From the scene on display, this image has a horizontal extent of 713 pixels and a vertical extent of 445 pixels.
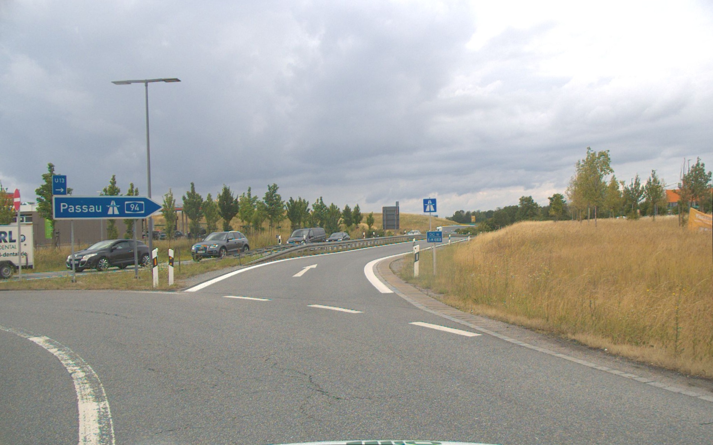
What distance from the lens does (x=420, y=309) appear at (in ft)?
36.5

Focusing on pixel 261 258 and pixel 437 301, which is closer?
pixel 437 301

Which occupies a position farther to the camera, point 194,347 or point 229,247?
point 229,247

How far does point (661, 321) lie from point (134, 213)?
17350 millimetres

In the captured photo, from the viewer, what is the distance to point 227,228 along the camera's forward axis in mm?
64537

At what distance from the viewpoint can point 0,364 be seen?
6.91 m

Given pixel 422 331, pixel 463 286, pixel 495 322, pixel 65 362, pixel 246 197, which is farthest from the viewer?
pixel 246 197

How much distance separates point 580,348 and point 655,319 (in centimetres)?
259

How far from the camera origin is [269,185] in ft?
251

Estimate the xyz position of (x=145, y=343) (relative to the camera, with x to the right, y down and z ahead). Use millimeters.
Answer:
(-2946, 1620, 8141)

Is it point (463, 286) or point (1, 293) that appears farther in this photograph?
point (1, 293)

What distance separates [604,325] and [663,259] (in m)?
5.66

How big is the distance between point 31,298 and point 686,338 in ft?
46.9

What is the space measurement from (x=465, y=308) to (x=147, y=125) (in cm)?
1602

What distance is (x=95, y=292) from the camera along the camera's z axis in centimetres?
1641

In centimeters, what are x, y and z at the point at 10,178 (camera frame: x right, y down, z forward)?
(-1115, -121, 1902)

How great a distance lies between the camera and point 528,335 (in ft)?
27.1

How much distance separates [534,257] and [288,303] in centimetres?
1120

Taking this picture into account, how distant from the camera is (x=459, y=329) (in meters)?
8.82

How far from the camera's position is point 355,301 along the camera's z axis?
493 inches

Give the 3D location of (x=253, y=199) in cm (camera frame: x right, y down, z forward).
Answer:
(-1438, -248, 7940)

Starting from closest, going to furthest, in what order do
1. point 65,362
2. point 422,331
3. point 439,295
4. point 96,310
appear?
1. point 65,362
2. point 422,331
3. point 96,310
4. point 439,295

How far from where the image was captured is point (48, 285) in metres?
19.6
